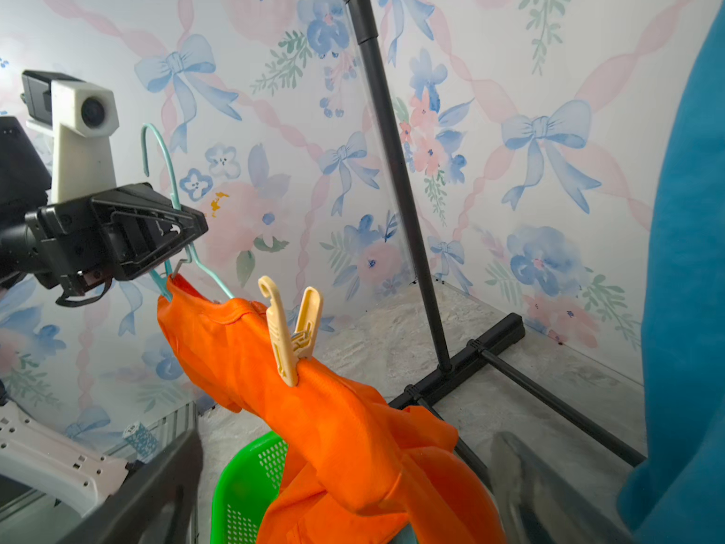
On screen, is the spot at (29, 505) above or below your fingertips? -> In the camera image, the spot at (29, 505) is below the fingertips.
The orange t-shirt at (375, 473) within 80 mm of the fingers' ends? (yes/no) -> yes
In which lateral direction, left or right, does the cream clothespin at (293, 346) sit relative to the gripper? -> Pretty sure it's left.
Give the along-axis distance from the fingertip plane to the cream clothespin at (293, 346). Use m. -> 0.082 m along the approach axis.
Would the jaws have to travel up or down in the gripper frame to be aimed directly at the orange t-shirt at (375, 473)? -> In the gripper frame, pointing straight at the orange t-shirt at (375, 473) requires the gripper to move down.
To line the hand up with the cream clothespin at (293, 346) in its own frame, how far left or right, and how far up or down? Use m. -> Move the gripper 0.034 m to the left and 0.030 m down.
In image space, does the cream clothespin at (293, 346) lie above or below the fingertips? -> The cream clothespin at (293, 346) appears above the fingertips in the photo.
